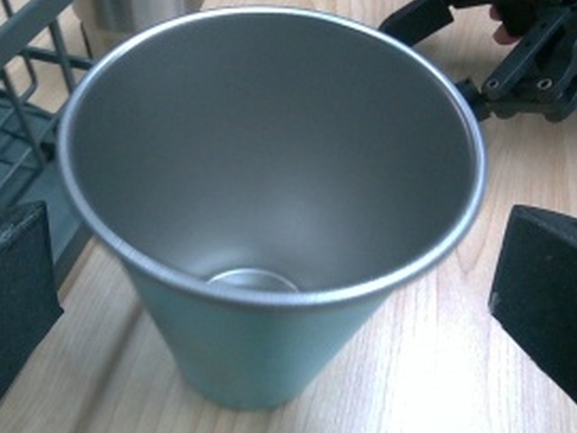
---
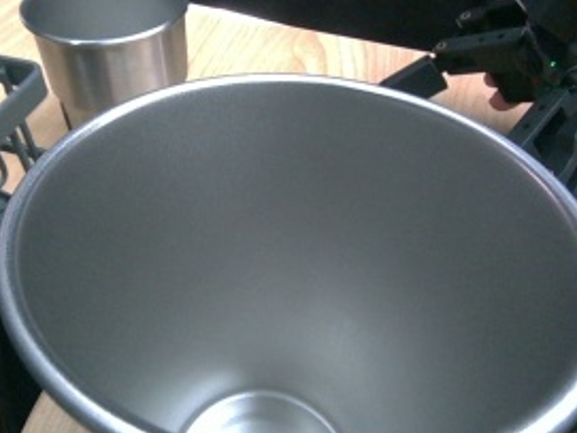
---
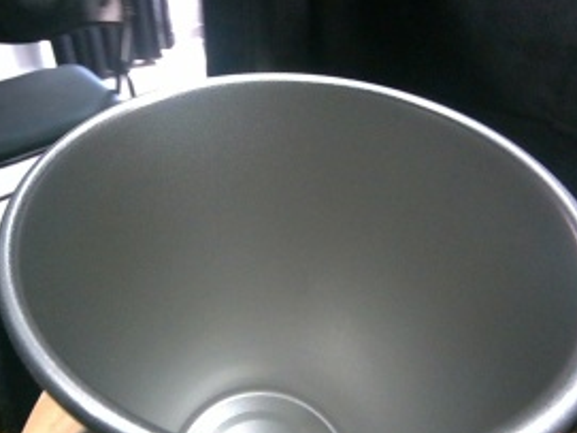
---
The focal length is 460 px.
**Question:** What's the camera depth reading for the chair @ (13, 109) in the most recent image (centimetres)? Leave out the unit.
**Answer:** 97.8

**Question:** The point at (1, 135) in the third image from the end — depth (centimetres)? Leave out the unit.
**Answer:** 20.0

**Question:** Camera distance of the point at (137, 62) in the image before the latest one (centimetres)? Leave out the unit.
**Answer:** 19.7

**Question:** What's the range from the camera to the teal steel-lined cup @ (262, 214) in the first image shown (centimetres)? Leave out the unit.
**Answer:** 16.7

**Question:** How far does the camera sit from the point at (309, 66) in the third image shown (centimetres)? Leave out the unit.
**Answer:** 160.9

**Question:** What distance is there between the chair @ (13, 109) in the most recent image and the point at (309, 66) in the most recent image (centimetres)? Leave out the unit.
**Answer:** 97.8

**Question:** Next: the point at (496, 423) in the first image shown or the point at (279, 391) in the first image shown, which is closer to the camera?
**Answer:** point at (279, 391) in the first image shown

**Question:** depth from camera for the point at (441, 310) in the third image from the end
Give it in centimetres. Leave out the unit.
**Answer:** 20.1

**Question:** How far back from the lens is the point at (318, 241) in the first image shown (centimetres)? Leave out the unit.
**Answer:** 16.6

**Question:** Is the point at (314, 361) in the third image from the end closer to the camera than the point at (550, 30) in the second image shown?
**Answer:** Yep.

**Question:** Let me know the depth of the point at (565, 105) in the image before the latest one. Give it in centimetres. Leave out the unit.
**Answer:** 20.4

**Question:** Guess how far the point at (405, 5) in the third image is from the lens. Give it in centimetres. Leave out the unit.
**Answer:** 128.0

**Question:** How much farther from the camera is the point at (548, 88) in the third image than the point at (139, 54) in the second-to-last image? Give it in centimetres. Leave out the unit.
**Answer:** 93.5

